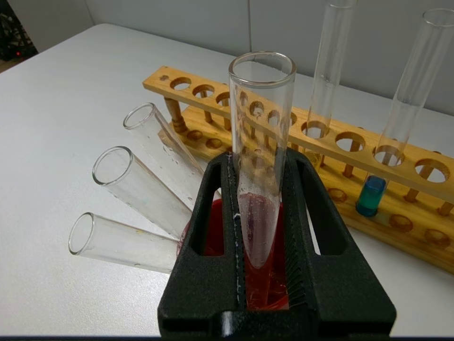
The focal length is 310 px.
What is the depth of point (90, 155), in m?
0.385
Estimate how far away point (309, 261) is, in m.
0.087
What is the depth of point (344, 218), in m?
0.284
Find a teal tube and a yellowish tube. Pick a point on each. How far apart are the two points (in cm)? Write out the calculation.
Teal tube: at (405, 94), depth ≈ 17.8 cm
Yellowish tube: at (327, 71), depth ≈ 20.0 cm
Difference across the image ≈ 4.3 cm
Depth difference = 20.0 - 17.8 = 2.2 cm
Distance = √(difference across the image² + depth difference²) = √(4.3² + 2.2²) = 4.8 cm
